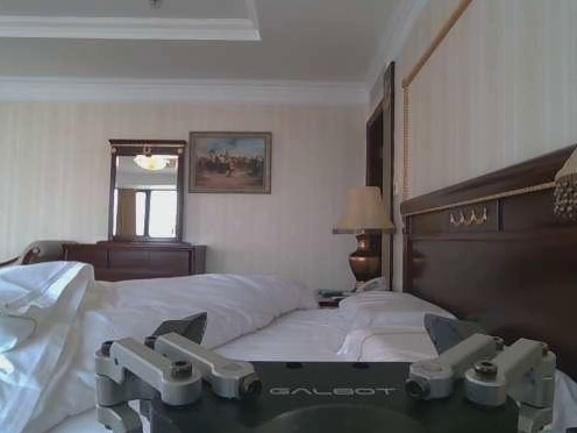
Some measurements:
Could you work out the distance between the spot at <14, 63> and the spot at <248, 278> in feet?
11.0
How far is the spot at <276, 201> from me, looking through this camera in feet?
14.0
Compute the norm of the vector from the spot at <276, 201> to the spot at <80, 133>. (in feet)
6.4
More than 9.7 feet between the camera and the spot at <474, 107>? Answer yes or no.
no
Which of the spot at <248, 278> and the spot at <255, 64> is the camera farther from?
spot at <255, 64>
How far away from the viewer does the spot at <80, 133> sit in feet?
14.1
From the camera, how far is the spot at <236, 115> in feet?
14.1
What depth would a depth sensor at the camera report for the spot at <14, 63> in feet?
12.8
